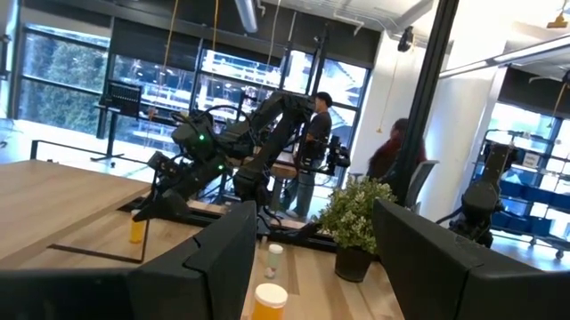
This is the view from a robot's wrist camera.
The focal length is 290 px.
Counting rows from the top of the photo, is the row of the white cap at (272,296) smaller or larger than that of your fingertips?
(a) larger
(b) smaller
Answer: (a) larger
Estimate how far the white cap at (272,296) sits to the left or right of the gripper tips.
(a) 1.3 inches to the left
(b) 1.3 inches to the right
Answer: (a) 1.3 inches to the left
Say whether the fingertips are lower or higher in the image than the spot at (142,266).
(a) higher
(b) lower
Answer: (a) higher
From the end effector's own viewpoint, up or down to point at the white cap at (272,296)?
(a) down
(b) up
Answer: (a) down
